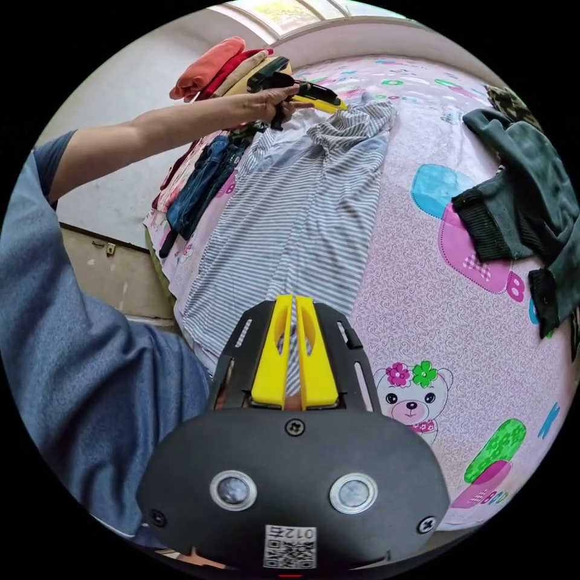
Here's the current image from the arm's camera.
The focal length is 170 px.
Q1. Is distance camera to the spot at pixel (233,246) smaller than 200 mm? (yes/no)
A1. No.

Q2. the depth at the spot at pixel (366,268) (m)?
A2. 0.24 m.

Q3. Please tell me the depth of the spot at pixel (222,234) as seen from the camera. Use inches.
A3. 16 in.

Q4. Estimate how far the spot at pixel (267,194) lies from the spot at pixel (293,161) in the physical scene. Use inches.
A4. 5 in.

